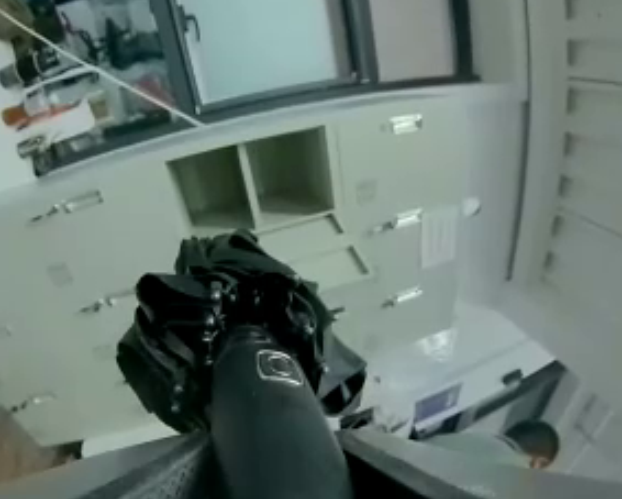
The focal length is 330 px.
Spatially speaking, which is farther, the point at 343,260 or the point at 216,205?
the point at 216,205

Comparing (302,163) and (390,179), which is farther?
(302,163)

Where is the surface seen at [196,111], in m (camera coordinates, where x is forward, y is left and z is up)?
(1.328, 0.479, 0.609)

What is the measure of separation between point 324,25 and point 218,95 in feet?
1.962

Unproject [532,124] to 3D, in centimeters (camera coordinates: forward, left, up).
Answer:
(157.2, -117.0, 65.8)

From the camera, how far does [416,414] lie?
90.40 inches

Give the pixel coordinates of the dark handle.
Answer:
[280,482]

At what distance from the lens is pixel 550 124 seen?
5.017 ft

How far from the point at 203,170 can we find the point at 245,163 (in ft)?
1.187

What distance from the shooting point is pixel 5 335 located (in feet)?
2.383

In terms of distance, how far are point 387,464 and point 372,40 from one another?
174.0cm

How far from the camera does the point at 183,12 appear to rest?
1.184 metres

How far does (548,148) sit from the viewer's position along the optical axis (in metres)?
1.582

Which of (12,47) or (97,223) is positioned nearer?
(97,223)

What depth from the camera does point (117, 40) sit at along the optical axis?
1124 millimetres

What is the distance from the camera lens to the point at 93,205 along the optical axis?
718 mm

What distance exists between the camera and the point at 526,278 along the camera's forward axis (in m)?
1.918

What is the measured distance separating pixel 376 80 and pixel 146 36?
106.1cm
